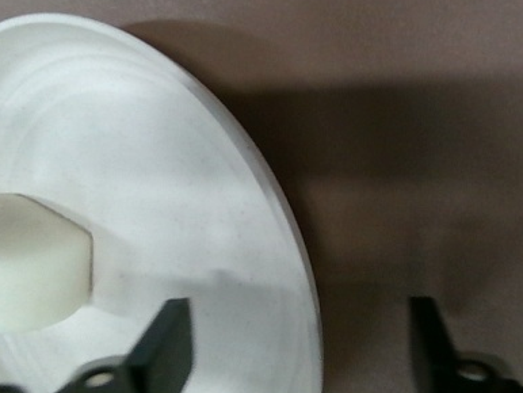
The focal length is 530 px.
If we only count the gripper's forward direction, how far is the plate at pixel x=61, y=111 from the fingertips, in cm?
4.3

left/right + up/down from the gripper's centerline to the plate at pixel x=61, y=111
(in cm)
left: 9.2, up: 6.2

